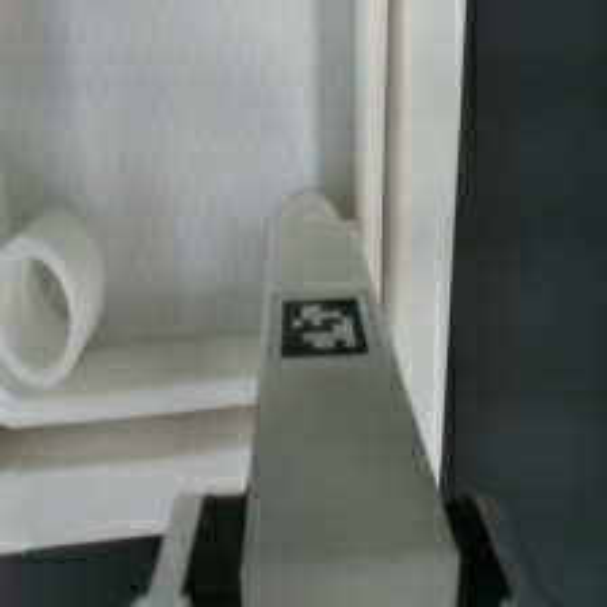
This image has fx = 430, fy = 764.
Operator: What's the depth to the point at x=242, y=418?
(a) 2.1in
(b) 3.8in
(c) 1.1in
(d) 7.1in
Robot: (d)
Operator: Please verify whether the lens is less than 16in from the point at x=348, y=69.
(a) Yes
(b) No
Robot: (a)
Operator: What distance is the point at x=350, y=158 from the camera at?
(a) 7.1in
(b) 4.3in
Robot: (a)
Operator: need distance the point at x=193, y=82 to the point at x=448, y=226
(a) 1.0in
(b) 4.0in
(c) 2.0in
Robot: (b)
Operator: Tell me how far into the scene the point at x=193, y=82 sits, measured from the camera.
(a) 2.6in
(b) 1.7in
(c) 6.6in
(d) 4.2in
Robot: (c)
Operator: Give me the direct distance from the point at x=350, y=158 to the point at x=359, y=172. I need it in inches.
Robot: 0.6in
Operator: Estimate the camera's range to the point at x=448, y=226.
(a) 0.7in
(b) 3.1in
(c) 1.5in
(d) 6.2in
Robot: (d)
